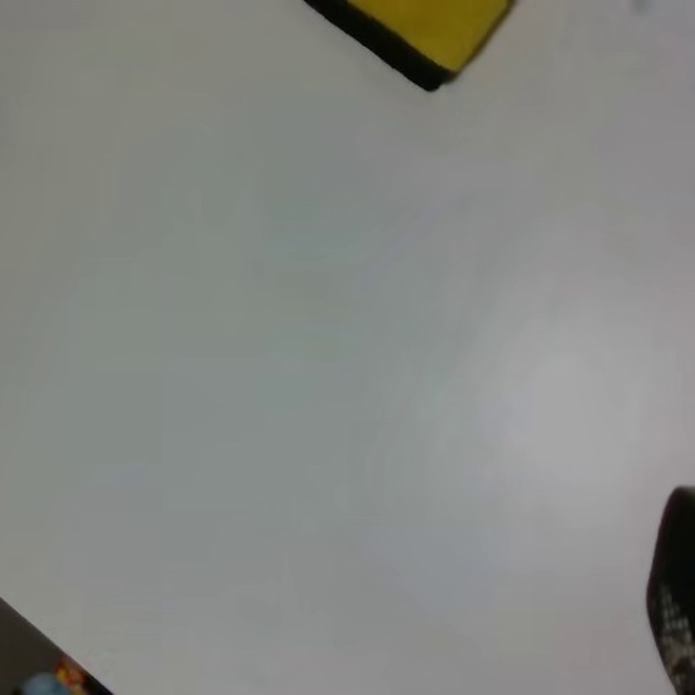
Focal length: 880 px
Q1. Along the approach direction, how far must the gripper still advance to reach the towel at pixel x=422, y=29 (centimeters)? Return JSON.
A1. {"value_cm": 25.3}

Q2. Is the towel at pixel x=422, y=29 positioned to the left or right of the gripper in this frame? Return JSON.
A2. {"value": "right"}

